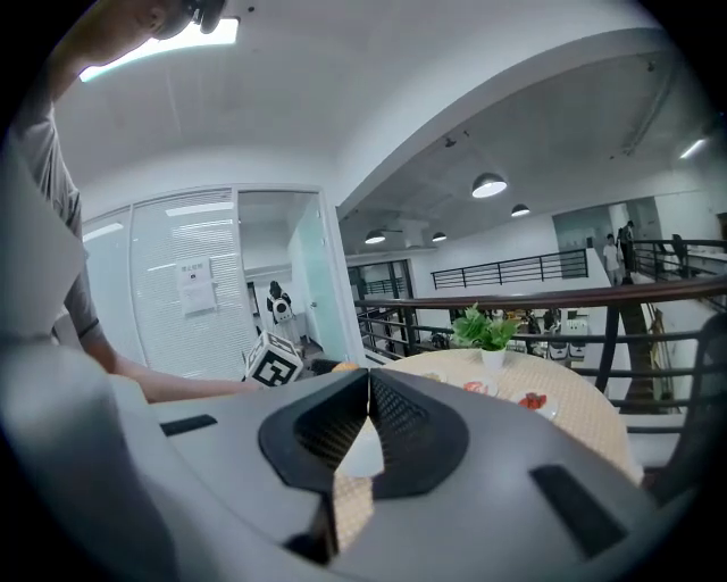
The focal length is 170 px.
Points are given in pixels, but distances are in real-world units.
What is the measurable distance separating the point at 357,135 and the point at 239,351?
93.12 inches

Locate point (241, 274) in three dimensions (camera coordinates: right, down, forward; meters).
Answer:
(-1.146, -0.121, 1.345)

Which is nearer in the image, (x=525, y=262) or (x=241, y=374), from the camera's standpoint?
(x=241, y=374)

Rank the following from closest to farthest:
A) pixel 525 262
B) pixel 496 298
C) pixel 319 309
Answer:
1. pixel 496 298
2. pixel 319 309
3. pixel 525 262

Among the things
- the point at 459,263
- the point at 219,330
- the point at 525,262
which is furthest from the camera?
the point at 459,263

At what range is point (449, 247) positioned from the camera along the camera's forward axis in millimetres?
6664

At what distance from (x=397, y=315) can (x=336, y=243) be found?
18.724ft

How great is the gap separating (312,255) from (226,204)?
3.965ft

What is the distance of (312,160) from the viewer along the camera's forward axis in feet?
5.813

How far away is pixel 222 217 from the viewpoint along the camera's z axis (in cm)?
125.6

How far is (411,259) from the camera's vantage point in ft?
23.355

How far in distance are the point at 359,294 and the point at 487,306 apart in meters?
5.573

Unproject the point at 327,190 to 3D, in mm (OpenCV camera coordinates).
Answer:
(-491, -1167, 1874)

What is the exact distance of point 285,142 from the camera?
5.172 ft

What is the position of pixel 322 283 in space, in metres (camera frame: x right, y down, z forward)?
(-0.601, -0.056, 2.171)

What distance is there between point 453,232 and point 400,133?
6030 mm

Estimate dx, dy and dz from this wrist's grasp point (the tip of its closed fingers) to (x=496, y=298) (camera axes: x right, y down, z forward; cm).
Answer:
(74.3, 0.7, 75.2)

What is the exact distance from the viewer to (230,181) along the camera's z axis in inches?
50.55

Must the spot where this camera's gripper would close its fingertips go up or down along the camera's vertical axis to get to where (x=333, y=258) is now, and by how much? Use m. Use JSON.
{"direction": "up", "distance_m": 0.378}

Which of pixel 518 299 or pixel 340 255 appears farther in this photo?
pixel 340 255

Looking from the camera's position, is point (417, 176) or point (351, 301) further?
point (417, 176)

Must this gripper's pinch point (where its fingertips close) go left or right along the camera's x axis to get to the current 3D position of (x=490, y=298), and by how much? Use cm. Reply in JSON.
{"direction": "right", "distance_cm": 72.2}

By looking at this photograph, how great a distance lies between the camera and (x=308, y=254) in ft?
7.934

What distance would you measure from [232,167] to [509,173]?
223.00 inches

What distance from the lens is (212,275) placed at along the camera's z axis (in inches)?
47.38

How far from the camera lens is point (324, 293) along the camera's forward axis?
2152 millimetres

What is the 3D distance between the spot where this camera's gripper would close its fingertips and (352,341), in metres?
1.892
